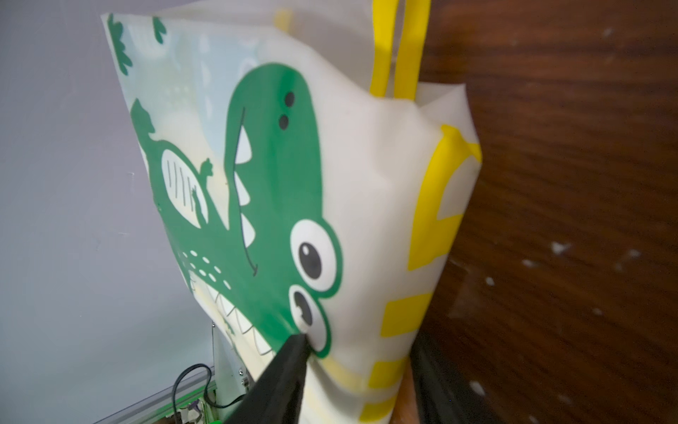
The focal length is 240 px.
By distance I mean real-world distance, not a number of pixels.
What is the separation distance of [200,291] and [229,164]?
12.3cm

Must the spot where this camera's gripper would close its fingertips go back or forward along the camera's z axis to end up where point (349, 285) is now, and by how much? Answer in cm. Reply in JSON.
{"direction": "back", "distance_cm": 2.9}

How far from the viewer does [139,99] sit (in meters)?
0.149

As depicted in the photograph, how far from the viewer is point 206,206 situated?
126 mm

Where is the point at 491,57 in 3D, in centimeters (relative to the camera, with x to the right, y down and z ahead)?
(4.2, -4.1, 6.8)

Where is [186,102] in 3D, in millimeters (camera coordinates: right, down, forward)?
(-75, -49, 112)

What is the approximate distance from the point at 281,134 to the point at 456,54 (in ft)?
0.193

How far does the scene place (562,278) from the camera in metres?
0.062

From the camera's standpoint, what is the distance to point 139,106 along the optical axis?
152mm

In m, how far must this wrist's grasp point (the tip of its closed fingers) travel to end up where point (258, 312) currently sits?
0.051

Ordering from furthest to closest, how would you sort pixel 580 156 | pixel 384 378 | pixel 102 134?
pixel 102 134
pixel 384 378
pixel 580 156

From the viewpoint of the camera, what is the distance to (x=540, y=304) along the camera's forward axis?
0.216ft

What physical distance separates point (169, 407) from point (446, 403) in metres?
0.654

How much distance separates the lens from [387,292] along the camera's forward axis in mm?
64

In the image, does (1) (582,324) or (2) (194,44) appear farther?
(2) (194,44)

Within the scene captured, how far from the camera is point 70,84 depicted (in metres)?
0.263

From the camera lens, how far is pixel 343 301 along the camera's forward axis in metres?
0.068

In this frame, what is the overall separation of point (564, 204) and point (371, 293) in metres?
0.053

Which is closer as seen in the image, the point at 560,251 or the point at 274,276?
the point at 560,251

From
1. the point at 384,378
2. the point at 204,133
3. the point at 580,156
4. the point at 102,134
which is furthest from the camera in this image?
the point at 102,134

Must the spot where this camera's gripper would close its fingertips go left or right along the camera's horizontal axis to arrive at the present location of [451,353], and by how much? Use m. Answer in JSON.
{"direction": "right", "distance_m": 0.034}

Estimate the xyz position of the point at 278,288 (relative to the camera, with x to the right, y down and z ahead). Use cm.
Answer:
(-2.6, 2.7, 9.3)

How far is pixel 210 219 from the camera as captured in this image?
0.127 metres

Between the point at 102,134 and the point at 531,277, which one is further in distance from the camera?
the point at 102,134

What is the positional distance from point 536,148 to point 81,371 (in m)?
0.667

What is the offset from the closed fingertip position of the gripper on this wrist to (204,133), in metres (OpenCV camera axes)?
(-0.068, -0.084, 0.013)

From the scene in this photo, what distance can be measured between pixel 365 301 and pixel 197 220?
0.121 m
